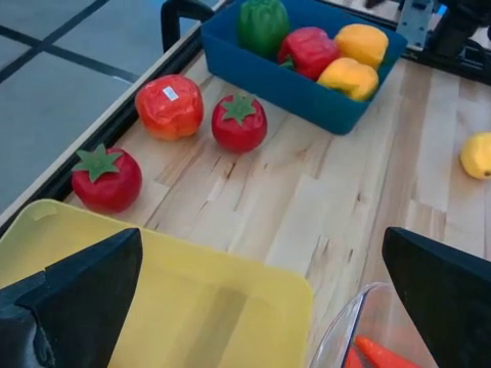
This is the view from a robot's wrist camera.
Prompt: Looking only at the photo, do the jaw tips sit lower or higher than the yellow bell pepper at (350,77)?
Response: Lower

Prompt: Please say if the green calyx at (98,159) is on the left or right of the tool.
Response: Left

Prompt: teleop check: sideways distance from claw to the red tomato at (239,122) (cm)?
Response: Left by 0.3 centimetres

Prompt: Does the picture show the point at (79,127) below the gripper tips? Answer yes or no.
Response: No

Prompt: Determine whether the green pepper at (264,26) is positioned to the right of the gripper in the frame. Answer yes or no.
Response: Yes

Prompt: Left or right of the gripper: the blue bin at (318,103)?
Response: Right

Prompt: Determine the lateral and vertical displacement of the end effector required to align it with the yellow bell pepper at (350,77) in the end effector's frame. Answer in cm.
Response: Right by 13.6 centimetres and up by 4.4 centimetres

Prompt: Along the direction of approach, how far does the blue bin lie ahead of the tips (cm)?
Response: 34.3 centimetres

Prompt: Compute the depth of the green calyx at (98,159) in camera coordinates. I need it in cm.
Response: 32.0 centimetres

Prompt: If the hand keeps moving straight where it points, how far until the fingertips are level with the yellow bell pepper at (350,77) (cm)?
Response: 34.0 centimetres

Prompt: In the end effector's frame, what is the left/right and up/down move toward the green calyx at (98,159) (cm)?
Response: Left by 14.0 centimetres and down by 2.9 centimetres

